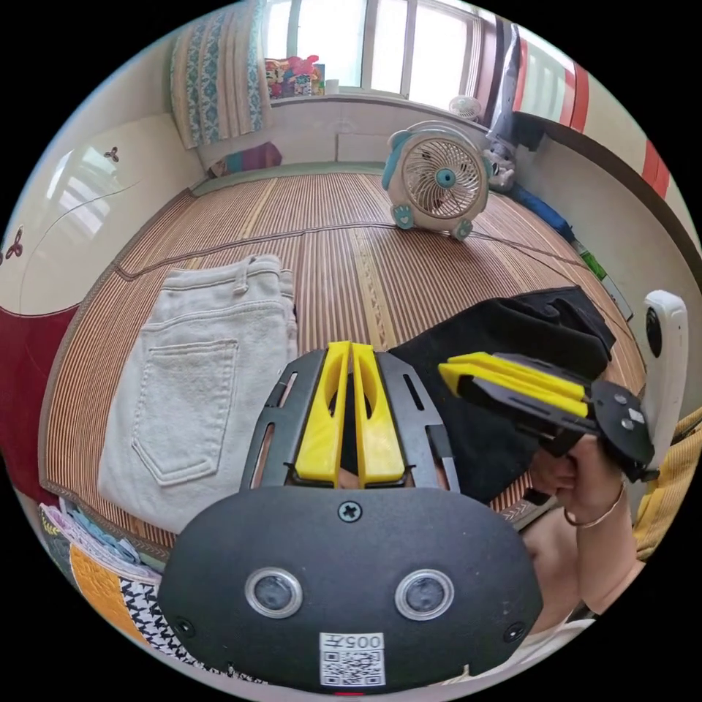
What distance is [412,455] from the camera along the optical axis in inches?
2.65

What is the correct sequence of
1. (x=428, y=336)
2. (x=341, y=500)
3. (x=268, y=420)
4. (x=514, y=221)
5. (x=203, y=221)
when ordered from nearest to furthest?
(x=341, y=500)
(x=268, y=420)
(x=428, y=336)
(x=203, y=221)
(x=514, y=221)

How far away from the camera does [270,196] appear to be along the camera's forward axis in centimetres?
67.2

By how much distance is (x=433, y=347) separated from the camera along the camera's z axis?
12.74 inches

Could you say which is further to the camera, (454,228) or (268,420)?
(454,228)

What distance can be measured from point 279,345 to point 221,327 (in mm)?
81

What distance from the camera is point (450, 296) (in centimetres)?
39.3

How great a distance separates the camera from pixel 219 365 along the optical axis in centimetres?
18.9

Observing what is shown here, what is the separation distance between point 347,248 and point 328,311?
0.206 metres

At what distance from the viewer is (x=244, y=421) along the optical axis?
168 mm

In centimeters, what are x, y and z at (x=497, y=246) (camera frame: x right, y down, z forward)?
(47.6, -36.5, 53.4)

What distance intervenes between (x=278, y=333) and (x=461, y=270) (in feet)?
1.503

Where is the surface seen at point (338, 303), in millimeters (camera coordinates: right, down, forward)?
(-29, -98, 370)

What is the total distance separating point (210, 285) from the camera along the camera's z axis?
24.0cm

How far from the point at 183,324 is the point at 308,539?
0.284 meters

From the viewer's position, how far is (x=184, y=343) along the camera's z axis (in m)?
0.200

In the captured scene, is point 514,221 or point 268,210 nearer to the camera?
point 268,210

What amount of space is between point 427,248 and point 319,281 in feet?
0.981

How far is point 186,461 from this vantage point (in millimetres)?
143

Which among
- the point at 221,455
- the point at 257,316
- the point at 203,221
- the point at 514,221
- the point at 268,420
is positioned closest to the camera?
the point at 268,420

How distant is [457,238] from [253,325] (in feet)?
1.940

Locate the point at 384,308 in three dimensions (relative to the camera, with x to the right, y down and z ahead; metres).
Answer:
(0.054, -0.087, 0.367)

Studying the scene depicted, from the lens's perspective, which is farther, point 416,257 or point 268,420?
point 416,257
